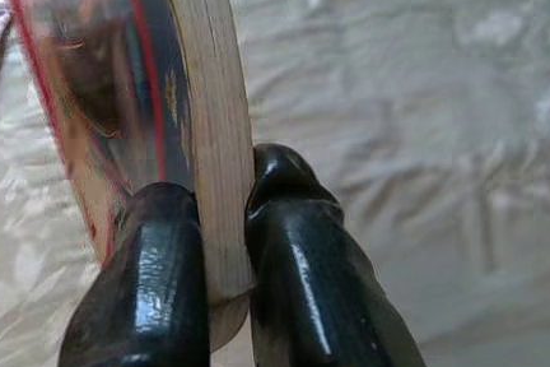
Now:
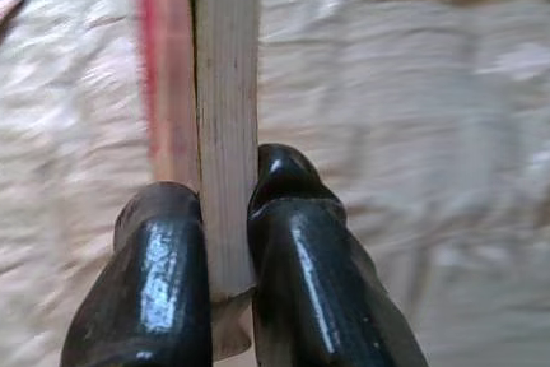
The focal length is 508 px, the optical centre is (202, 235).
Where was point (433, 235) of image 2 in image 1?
[486, 182]
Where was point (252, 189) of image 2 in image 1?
moved
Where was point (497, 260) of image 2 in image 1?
[543, 196]
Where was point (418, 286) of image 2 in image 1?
[488, 229]
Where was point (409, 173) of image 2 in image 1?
[443, 135]
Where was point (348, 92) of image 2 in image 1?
[362, 71]
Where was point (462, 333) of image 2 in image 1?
[538, 261]
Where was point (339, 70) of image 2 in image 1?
[347, 53]
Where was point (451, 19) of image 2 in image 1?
out of view
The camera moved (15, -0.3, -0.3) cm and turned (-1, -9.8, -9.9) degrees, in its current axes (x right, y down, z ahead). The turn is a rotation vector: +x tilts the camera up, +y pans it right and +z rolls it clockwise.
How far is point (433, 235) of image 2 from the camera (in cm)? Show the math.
In image 1: (486, 182)
Lens distortion: small
With the camera's turn undone = (486, 182) rotated by (1, 9.8, 9.9) degrees = (620, 230)
Shift in x = 620 - 433 = 187 px
Pixels from centre = 620 - 202 = 418 px
Depth = (focal length · move right - pixels from centre · move ahead) / shift = (508 · 15 - 418 · (-0.3)) / 187 = (7620 - (-125.4)) / 187 = 7745.4 / 187 = 41.4 cm
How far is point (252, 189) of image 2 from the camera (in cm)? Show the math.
In image 1: it moved, so can't triangulate
Depth ≈ 8.0 cm
